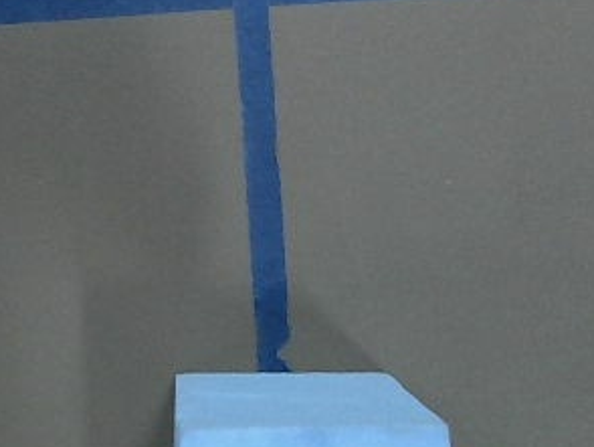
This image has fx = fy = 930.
> Tell me if the spot at [498, 85] is beyond 0.62 m from the camera.
no
> How far is it from the spot at [498, 85] over to the spot at [267, 142]?
~0.067 m
> The spot at [524, 96] is less than 0.21 m from camera, true?
no
